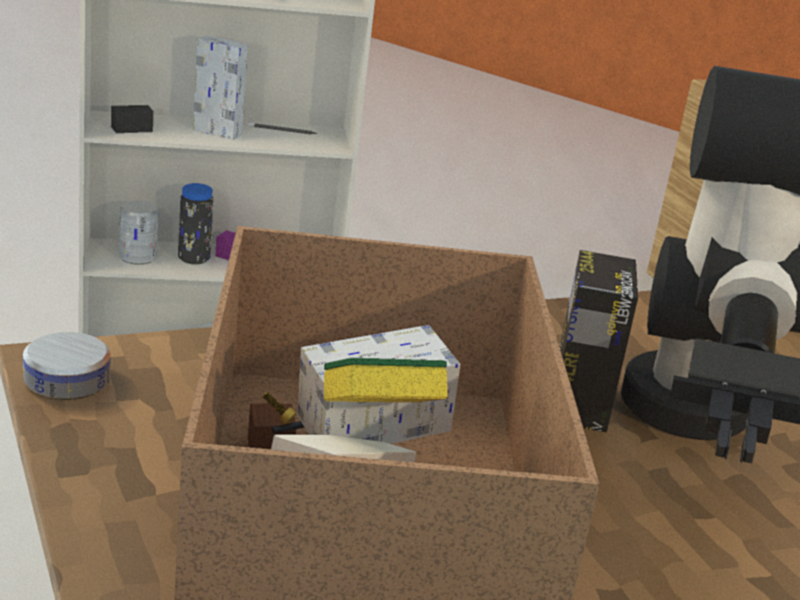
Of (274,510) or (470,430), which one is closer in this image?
(274,510)

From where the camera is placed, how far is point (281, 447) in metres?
0.966

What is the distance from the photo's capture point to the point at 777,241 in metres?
1.173

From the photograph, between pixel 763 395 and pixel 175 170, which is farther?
pixel 175 170

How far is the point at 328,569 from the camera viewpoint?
35.36 inches

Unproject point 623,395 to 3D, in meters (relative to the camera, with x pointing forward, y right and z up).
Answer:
(1.322, 0.246, -0.105)

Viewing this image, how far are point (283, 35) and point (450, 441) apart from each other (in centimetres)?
133.1

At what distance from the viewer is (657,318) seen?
123.9 cm

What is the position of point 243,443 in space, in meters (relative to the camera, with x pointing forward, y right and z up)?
(1.158, -0.151, -0.138)

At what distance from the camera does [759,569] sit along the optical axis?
1.084 meters

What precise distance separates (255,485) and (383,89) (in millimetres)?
3909

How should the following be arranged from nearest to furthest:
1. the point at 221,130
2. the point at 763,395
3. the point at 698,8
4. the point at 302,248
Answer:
the point at 763,395
the point at 302,248
the point at 221,130
the point at 698,8

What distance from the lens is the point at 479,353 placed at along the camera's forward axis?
4.164 ft

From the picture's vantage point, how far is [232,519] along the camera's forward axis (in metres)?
0.876

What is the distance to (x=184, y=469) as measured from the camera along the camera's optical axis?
0.856 m

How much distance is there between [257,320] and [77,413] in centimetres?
20.3

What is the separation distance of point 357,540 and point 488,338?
41.8 cm
